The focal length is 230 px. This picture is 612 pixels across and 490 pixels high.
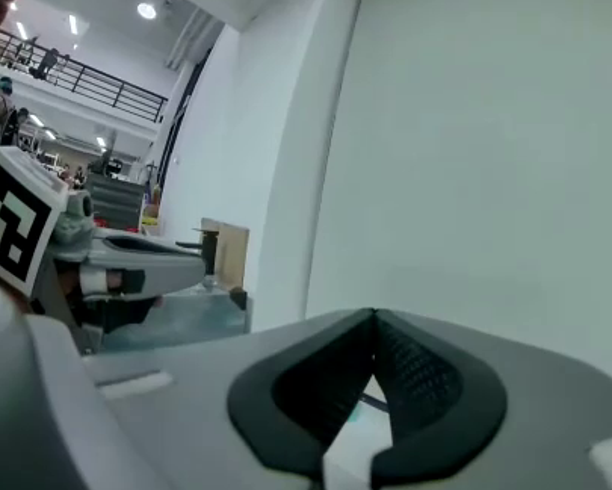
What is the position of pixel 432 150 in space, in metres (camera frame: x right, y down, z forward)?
(0.350, -0.263, 0.532)

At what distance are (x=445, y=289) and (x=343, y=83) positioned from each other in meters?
0.891

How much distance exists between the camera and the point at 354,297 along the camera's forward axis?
29.20 inches

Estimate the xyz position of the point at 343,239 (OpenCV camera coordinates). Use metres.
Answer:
(0.127, -0.016, 0.780)

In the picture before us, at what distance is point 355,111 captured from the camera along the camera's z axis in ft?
2.477

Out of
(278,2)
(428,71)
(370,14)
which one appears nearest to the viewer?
(428,71)

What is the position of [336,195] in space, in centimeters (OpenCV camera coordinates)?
(10.6, -17.7, 81.1)

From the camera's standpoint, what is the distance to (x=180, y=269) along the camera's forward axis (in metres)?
0.212

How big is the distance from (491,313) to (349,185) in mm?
589

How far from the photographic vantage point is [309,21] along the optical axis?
2.410ft

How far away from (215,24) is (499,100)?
19.702 ft

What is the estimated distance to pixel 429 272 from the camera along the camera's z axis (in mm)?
550

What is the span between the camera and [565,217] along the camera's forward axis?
0.287 metres

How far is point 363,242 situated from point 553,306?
0.555 meters

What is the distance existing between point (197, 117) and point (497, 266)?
2.372m

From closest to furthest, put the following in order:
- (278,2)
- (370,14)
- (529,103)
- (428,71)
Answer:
(529,103), (428,71), (370,14), (278,2)

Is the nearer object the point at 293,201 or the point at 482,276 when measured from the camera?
the point at 482,276

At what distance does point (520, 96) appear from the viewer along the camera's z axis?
326mm

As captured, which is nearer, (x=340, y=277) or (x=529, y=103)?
(x=529, y=103)

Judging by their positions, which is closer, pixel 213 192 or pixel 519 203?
pixel 519 203

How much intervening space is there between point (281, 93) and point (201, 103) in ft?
5.119

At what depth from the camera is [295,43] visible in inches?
31.99

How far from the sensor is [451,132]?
1.597ft
